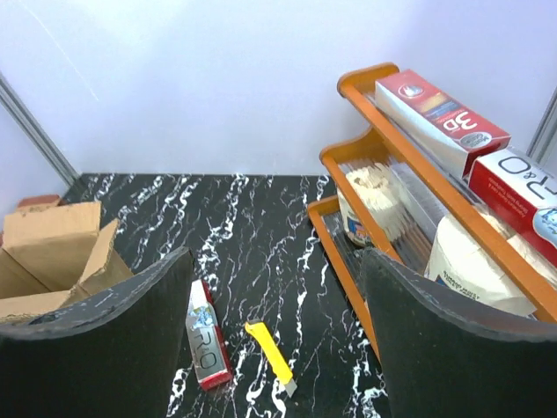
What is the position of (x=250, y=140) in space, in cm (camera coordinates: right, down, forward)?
(-6.8, -16.5, 83.2)

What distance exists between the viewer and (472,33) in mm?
574

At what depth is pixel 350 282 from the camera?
0.621 m

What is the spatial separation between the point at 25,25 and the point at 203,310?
686 mm

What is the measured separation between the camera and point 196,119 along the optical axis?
81.3 cm

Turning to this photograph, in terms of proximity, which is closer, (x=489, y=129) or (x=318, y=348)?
(x=489, y=129)

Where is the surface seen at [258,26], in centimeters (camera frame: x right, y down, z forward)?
(-3.7, -33.4, 63.2)

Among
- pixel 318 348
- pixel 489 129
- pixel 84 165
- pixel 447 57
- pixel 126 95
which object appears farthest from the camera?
pixel 84 165

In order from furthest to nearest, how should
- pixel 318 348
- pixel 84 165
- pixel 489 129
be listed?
pixel 84 165
pixel 318 348
pixel 489 129

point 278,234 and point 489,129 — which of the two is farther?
point 278,234

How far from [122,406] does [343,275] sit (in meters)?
0.578

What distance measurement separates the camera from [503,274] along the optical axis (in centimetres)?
32.2

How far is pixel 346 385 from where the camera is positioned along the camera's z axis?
1.720 ft

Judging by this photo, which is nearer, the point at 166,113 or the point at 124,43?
the point at 124,43

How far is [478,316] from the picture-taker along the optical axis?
7.4 centimetres

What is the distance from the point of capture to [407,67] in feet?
2.088

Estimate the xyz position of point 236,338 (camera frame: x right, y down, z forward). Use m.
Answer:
(-0.075, 0.228, 0.605)

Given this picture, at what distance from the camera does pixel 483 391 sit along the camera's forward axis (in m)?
0.062

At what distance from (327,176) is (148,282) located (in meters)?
0.784

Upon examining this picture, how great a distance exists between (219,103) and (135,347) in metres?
0.739

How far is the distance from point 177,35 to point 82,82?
284mm

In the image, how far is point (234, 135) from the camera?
831 mm

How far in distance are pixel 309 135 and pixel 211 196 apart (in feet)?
0.949
